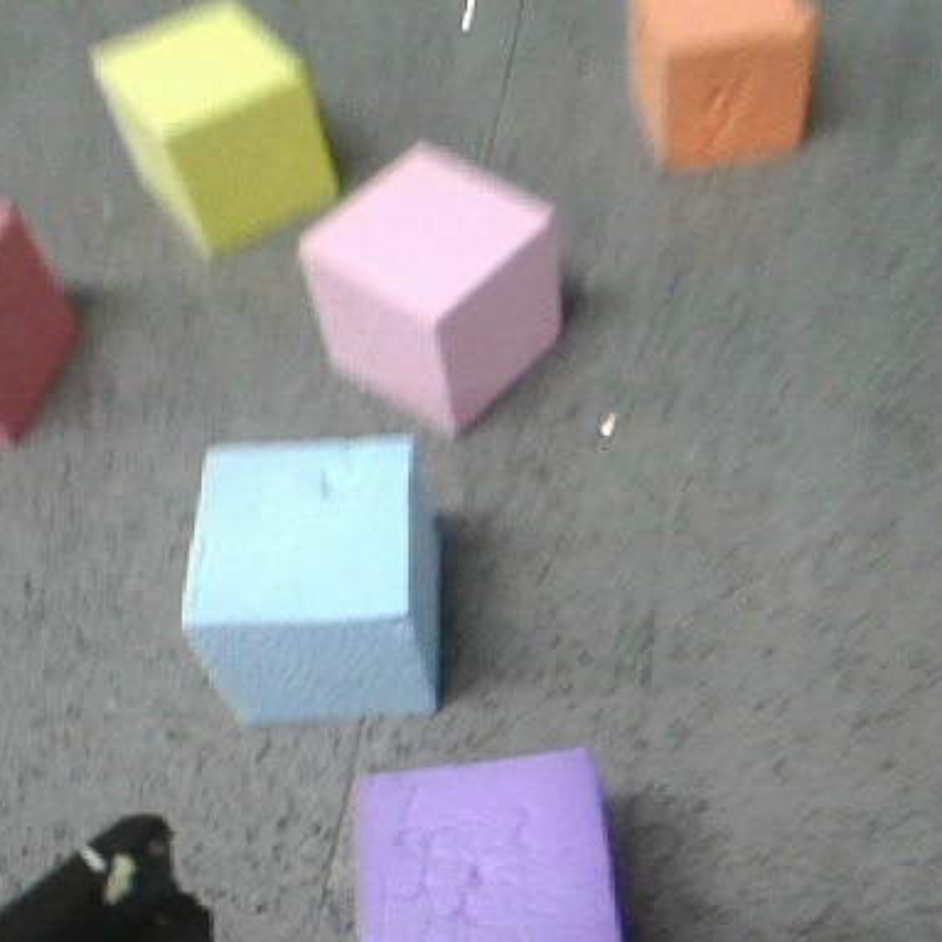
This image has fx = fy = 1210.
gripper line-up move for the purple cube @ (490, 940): Left by 21 mm, down by 103 mm
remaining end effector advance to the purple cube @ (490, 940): 125 mm
